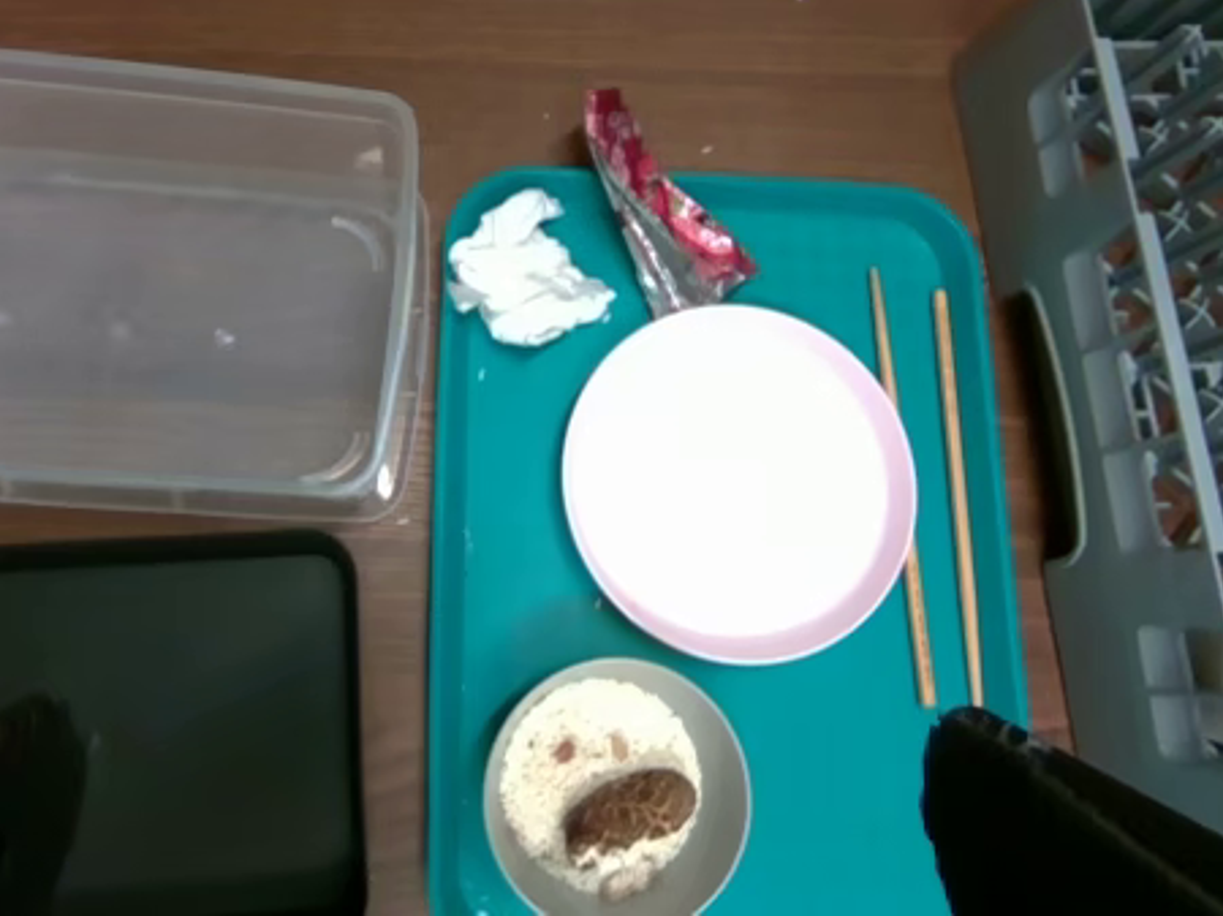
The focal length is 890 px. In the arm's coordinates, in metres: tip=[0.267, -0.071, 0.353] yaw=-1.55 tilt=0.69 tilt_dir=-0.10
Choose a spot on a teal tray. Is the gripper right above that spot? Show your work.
Teal tray: at (479, 648)
Going straight down, the gripper lands at: (434, 658)
Offset right in the picture ≈ 0.023 m
Offset up in the picture ≈ 0.005 m
Picture right, in the arm's axes = (cos(yaw), sin(yaw)) = (cos(-1.55), sin(-1.55)) = (0.021, -1.000)
Picture up, in the arm's axes = (-sin(yaw), cos(yaw)) = (1.000, 0.021)
Move = offset right · picture right + offset up · picture up = 0.023 · (0.021, -1.000) + 0.005 · (1.000, 0.021) = (0.005, -0.023) m
New position = tip + move = (0.267, -0.071) + (0.005, -0.023) = (0.272, -0.094) m
Distance to move = √(0.005² + (-0.023)²) = 0.024 m
Lined up (within 0.02 m)? 0.024 ≥ 0.02, so no
